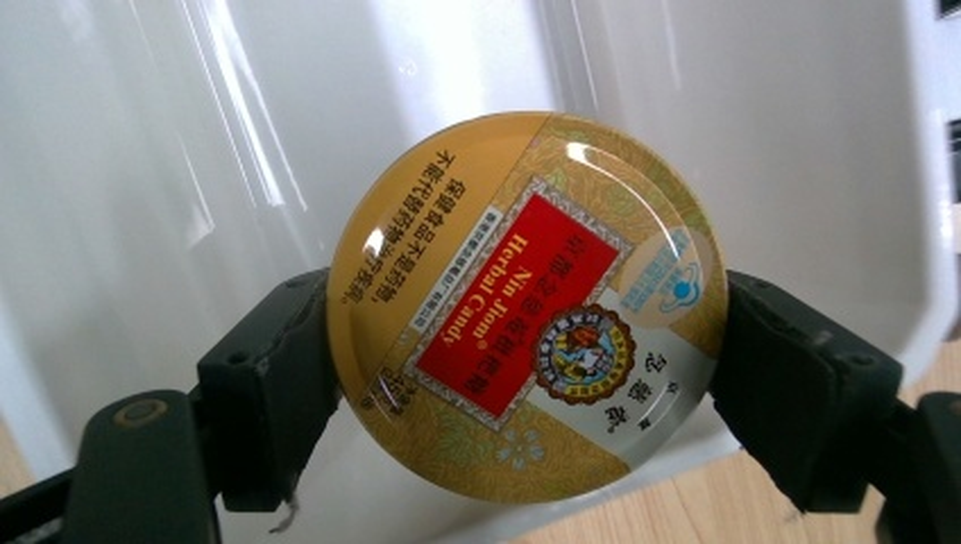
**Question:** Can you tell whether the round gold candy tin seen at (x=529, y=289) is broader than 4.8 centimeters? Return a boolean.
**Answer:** True

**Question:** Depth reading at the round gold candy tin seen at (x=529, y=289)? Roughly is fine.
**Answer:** It's 8 centimeters away.

